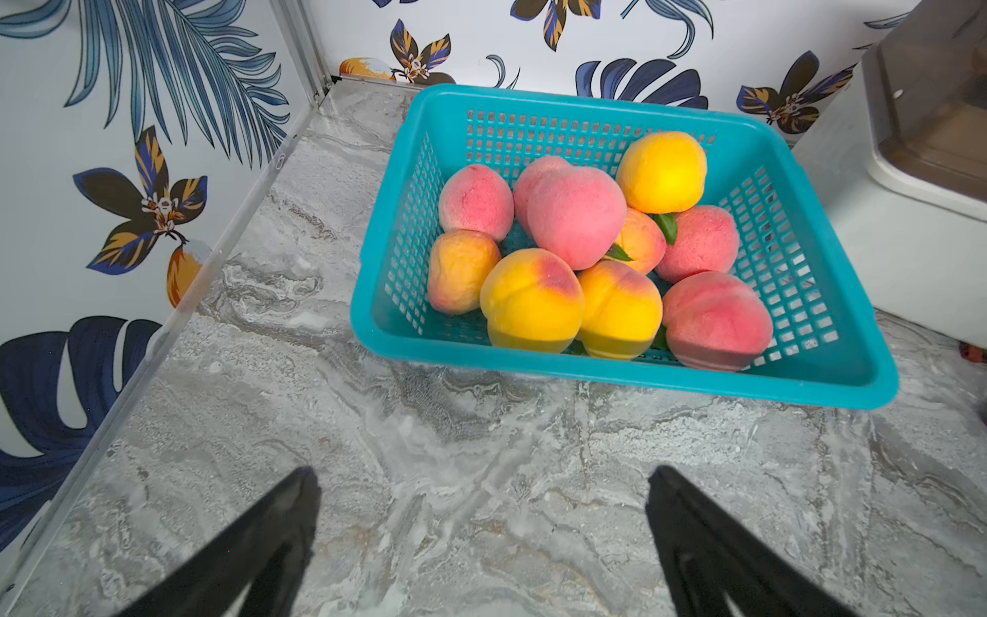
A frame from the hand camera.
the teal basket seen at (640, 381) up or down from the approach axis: down
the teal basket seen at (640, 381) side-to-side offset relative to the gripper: right by 9.5 centimetres
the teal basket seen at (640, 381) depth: 21.1 centimetres
